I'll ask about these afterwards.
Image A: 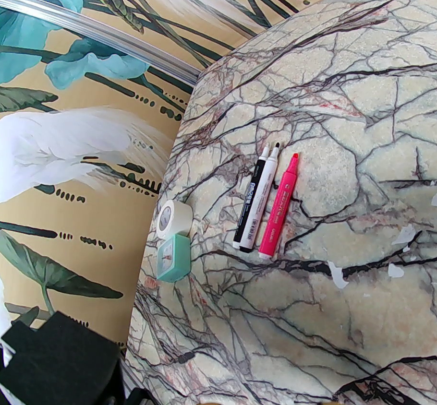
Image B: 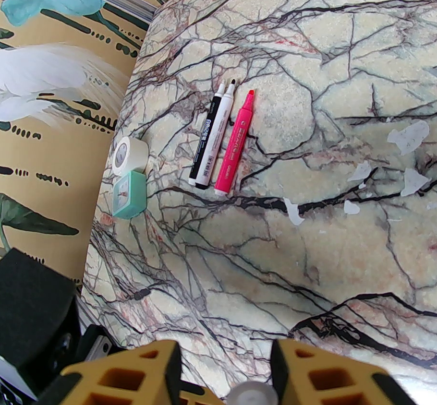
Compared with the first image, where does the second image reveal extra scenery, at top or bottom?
bottom
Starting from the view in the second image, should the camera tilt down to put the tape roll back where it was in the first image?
no
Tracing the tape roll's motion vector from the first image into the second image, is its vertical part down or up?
up
